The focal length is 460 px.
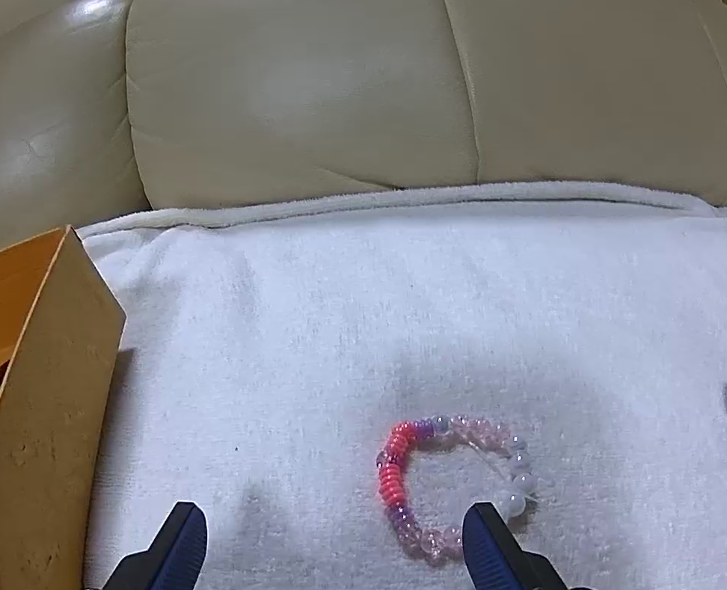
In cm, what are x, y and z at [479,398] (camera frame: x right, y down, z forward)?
(4.5, 3.8, 17.0)

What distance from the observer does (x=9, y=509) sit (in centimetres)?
9.6

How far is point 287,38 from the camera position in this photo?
285mm

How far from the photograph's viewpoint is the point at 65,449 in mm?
136

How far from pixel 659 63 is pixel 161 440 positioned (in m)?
0.432

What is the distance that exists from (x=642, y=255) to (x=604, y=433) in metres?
0.148

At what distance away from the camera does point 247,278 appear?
0.806ft

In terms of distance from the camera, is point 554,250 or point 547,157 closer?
point 554,250

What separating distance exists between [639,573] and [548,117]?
28.0 centimetres

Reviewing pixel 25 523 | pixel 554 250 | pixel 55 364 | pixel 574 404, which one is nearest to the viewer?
pixel 25 523

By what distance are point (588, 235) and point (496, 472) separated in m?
0.183

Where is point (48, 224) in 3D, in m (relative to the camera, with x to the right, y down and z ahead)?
(-0.252, -0.071, 0.311)

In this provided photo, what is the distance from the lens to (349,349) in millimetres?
196

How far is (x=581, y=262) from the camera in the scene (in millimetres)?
241

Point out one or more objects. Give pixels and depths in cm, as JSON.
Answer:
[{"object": "white towel", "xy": [332, 342], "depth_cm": 20.0}, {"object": "cream leather sofa seat", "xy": [295, 88], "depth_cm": 28.9}]

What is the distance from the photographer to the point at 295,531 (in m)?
0.133

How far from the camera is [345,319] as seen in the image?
212mm

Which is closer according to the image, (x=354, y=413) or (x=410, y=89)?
(x=354, y=413)
